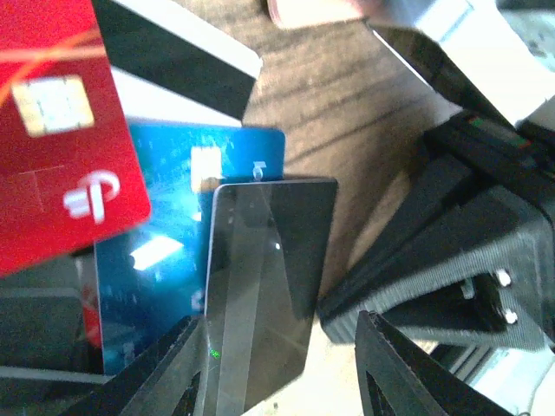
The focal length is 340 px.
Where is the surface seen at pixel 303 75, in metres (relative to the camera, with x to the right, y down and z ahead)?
(0.007, -0.040, 0.101)

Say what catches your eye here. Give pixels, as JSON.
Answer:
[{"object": "card holder", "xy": [308, 11]}]

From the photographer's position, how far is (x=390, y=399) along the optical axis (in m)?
0.072

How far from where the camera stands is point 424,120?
14.5cm

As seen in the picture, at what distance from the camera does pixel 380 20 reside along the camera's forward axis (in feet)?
0.306

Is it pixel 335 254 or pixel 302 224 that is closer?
pixel 302 224

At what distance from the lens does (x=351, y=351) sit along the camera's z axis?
166 mm

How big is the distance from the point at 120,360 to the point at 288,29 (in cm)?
9.8

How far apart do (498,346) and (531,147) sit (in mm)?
71

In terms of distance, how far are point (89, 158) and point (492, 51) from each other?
0.088m

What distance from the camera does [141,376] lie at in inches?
2.40

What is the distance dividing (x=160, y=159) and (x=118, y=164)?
1.2 cm

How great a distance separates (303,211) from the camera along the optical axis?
11.4cm

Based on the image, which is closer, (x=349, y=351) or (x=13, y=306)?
(x=13, y=306)

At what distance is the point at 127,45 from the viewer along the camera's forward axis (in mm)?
71

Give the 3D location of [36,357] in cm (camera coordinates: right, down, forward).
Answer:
(-5.3, 3.2, 7.2)

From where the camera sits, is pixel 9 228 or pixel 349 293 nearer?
pixel 9 228

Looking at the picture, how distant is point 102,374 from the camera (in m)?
0.083
